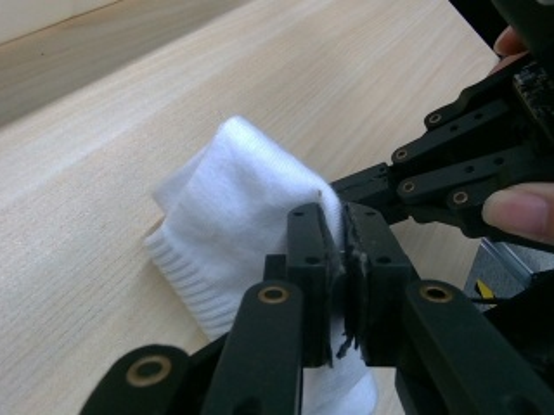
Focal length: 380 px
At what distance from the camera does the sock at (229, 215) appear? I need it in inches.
4.0 inches.
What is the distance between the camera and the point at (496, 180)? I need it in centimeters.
12.3 centimeters.
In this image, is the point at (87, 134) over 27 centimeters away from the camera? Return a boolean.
False
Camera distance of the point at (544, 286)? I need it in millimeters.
340 millimeters.
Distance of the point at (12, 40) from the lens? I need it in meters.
0.160 meters.
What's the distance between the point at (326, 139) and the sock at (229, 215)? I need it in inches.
5.2 inches.
